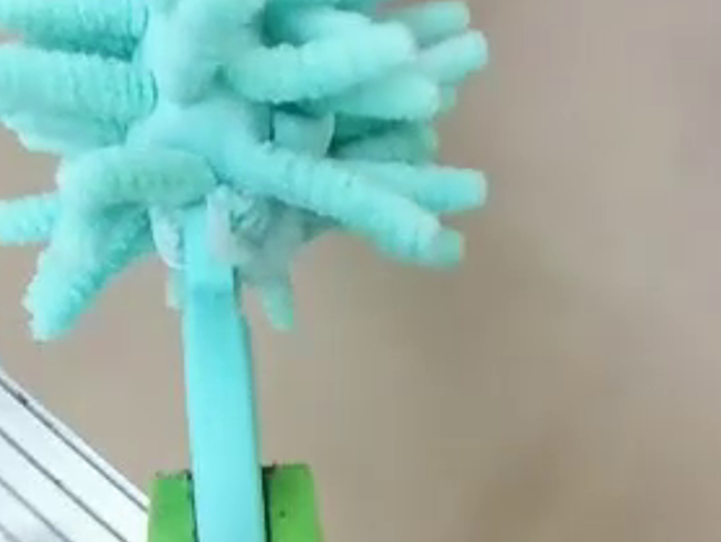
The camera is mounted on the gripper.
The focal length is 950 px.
What's the range from the camera to pixel column 652, row 434? A rough figure will do. Tell me briefly.
Answer: 41 cm, roughly.
Tell me how far into the scene the handle @ column 216, row 361 sits, measured from the camera. A rough figure will do. Tell me briefly.
Answer: That's 12 cm.
Work out how far pixel column 587, row 346 is from the camera's viewpoint. A rough figure will do. Tell me briefly.
Answer: Roughly 42 cm from the viewpoint.
Straight-line distance, the handle @ column 216, row 361 to pixel column 652, row 434? A rough figure will do. Tell me briefly.
Answer: Best guess: 33 cm.
